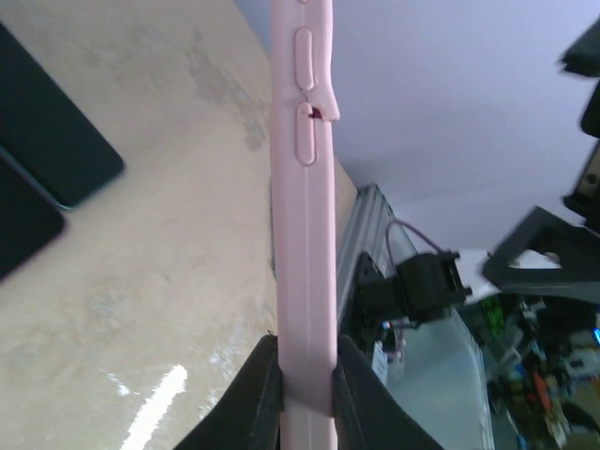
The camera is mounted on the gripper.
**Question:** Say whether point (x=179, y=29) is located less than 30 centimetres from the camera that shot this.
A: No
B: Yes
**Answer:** A

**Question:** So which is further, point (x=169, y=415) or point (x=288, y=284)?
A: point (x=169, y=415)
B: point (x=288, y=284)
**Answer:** A

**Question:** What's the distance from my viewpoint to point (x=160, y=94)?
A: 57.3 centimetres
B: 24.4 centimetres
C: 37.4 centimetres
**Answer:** C

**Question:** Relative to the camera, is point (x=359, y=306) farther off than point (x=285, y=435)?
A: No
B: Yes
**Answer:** B

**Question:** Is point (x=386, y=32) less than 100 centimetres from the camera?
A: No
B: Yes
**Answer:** B

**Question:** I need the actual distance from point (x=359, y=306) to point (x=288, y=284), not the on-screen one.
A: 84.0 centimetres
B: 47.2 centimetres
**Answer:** B

